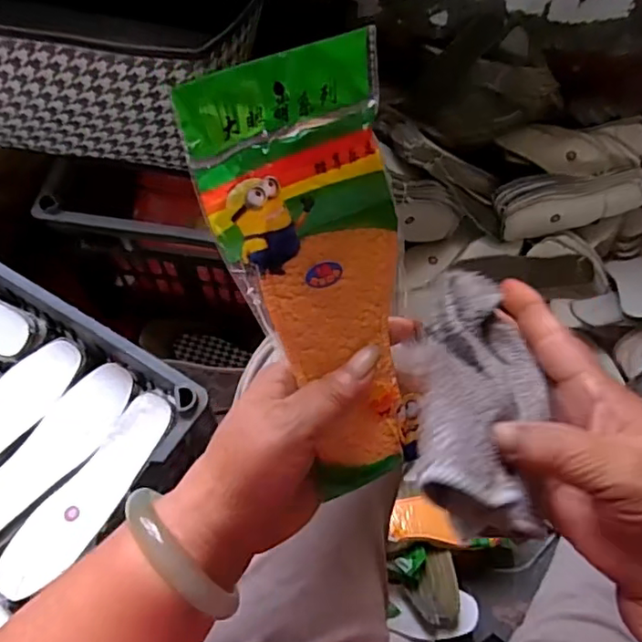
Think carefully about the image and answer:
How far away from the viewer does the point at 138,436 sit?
1.977 feet

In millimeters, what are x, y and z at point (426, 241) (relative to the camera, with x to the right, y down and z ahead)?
(169, -128, 936)

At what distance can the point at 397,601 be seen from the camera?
733 mm

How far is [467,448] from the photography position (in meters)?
0.238

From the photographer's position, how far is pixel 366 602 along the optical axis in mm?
404

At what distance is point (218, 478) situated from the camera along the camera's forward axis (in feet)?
0.882

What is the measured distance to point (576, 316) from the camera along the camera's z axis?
88.5cm

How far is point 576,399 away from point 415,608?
0.540 m

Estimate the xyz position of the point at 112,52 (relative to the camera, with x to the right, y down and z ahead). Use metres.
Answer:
(-0.210, -0.271, 0.589)

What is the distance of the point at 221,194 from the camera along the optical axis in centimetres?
25.6

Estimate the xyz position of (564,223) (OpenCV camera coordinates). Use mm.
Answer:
(392, -156, 937)

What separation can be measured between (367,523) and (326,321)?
0.198 meters

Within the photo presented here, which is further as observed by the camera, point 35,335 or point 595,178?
point 595,178

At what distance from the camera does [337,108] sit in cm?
25.7

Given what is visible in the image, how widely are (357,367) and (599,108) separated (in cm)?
91.8

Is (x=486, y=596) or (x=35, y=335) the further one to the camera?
(x=486, y=596)

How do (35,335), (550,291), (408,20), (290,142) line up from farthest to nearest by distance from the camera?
1. (408,20)
2. (550,291)
3. (35,335)
4. (290,142)

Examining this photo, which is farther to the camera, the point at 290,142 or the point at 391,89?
the point at 391,89

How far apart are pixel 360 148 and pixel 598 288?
795mm

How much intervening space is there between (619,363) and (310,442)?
0.793 meters

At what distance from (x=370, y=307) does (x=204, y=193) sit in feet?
0.318

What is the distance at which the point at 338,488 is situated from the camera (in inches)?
12.18

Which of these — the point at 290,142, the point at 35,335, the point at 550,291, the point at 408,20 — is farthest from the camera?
the point at 408,20
